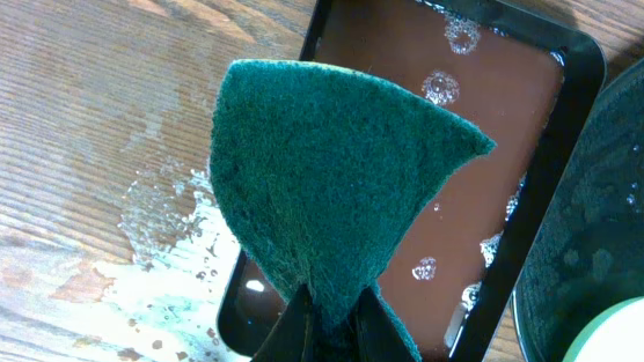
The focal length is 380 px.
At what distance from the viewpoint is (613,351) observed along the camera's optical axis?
30.0cm

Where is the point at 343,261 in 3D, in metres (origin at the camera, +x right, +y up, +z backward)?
(0.005, -0.018, -0.085)

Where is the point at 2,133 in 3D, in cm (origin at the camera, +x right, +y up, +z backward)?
(-22.1, 3.3, -26.5)

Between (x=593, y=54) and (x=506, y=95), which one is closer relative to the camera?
(x=593, y=54)

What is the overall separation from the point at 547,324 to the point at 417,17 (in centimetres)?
26.3

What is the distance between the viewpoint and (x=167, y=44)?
258 millimetres

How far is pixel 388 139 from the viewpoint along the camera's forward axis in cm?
9.0

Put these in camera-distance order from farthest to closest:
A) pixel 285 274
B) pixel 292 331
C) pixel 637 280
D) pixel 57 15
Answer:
pixel 637 280 → pixel 57 15 → pixel 285 274 → pixel 292 331

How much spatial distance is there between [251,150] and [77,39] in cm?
23.4

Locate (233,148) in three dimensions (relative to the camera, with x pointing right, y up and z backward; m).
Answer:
(-0.023, 0.008, -0.098)

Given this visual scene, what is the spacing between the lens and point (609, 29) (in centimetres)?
26.3

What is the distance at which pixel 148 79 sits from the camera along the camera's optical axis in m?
0.262

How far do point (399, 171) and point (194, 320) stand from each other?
0.262m

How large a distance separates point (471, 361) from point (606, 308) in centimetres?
13.0

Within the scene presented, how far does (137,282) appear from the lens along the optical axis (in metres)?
0.289

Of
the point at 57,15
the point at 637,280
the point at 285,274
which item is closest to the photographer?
the point at 285,274

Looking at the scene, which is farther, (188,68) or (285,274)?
(188,68)

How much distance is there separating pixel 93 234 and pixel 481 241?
11.36 inches

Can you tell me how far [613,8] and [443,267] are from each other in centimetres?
22.7

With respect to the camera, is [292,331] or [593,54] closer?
[292,331]

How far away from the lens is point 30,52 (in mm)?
256

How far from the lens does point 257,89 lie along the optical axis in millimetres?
94

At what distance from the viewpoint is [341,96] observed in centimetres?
9.0
